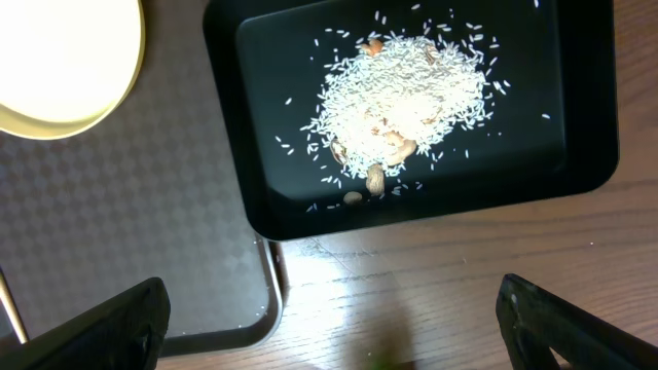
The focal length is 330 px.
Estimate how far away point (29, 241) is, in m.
0.320
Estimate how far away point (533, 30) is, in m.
0.253
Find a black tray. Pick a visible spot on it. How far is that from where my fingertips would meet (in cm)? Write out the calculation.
Where the fingertips would meet: at (325, 306), depth ≈ 9.5 cm
Black tray: at (540, 158), depth ≈ 27.1 cm
Forward = object depth − fingertip depth = 27.1 − 9.5 = 17.6 cm
Right of the fingertips ≈ 17.6 cm
Down from the fingertips ≈ -5.5 cm
Total distance = √(forward² + right² + down²) = √(17.6² + 17.6² + (-5.5)²) = 25.5 cm
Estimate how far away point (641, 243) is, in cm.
27.9
